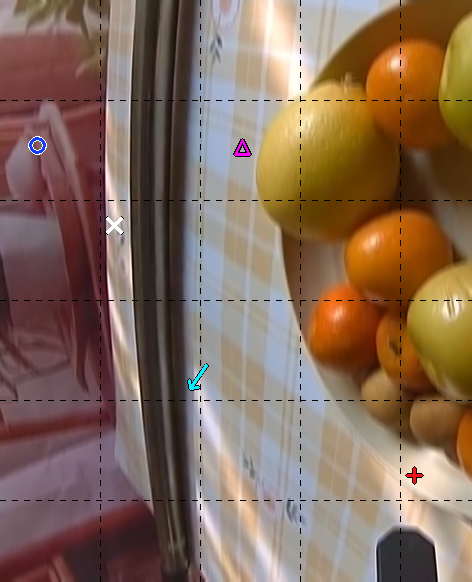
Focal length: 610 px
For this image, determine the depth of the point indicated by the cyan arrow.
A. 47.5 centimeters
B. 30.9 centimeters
A
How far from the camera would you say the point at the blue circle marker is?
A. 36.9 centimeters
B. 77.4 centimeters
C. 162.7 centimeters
B
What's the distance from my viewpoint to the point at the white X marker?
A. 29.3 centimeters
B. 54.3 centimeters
B
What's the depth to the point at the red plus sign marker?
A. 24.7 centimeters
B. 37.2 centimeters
A
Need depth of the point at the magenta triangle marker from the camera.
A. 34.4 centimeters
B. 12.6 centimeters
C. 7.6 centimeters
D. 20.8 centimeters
A
